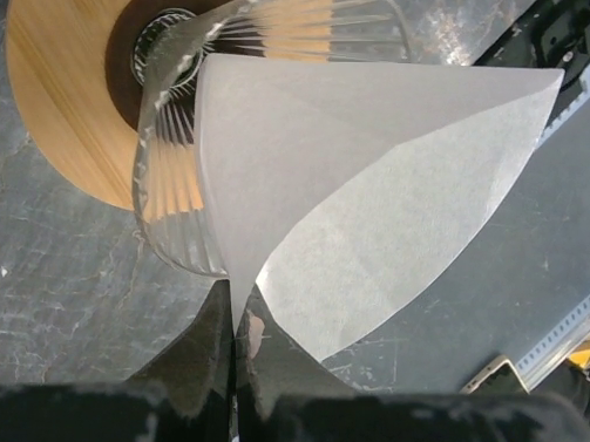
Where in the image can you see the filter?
[347, 175]

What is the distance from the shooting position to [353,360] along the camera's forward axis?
510 millimetres

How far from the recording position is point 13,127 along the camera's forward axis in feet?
0.80

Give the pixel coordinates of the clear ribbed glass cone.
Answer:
[168,175]

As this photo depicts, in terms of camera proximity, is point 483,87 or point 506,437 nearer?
point 506,437

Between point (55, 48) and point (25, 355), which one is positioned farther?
point (25, 355)

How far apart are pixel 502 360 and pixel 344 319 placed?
23.17 inches

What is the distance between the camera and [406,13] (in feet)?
1.10

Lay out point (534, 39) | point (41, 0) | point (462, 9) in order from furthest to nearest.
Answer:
1. point (534, 39)
2. point (462, 9)
3. point (41, 0)

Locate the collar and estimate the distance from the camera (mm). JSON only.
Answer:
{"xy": [121, 66], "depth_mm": 165}

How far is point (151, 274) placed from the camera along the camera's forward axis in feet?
1.10

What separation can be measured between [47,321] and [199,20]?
0.24 m

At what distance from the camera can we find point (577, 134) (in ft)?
1.67

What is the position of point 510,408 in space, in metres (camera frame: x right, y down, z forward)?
(0.014, 0.012, 0.034)

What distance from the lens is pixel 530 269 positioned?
59.7 centimetres

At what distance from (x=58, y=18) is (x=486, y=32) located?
0.32 metres

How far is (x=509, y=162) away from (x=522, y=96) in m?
0.02

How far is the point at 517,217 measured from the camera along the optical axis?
52.9cm

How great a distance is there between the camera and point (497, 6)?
37.5 centimetres

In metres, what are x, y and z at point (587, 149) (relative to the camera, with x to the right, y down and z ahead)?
(0.285, -0.070, 0.530)
